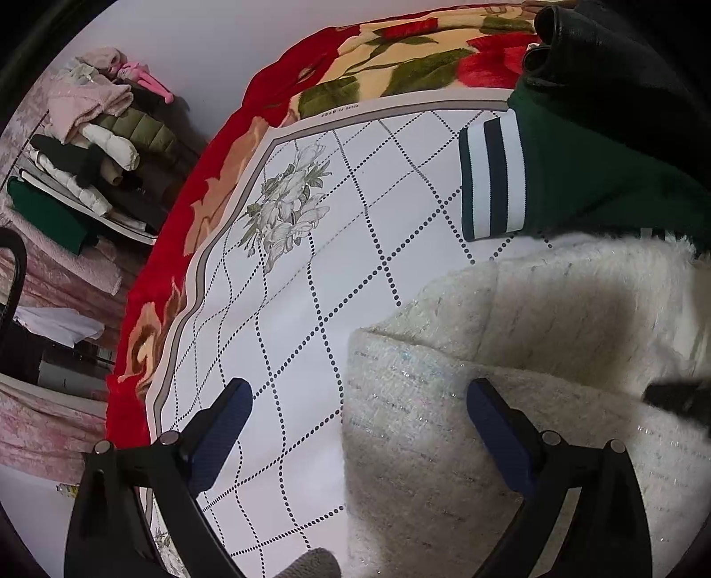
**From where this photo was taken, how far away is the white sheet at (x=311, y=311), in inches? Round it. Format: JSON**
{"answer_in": 8}

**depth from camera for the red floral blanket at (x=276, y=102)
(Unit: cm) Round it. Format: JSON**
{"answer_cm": 44}

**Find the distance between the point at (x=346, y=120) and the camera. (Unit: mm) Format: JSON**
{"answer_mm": 301}

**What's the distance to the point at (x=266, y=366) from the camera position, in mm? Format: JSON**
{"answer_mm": 212}

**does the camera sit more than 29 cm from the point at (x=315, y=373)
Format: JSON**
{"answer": false}

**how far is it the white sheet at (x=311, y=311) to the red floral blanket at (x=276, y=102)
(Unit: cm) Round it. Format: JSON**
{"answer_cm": 50}

